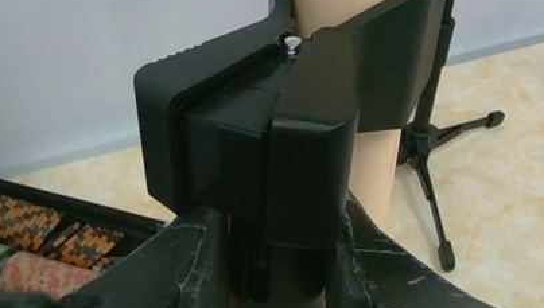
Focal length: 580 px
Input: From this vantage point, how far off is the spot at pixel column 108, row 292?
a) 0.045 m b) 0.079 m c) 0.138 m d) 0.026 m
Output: b
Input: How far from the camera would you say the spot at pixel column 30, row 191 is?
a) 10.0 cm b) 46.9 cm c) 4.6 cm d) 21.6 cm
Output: b
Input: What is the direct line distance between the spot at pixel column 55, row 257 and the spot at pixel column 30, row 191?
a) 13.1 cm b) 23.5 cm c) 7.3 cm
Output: c
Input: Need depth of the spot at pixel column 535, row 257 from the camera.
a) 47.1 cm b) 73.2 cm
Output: a
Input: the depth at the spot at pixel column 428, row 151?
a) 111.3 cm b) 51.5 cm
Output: b
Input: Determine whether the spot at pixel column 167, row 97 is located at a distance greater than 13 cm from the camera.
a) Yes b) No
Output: b
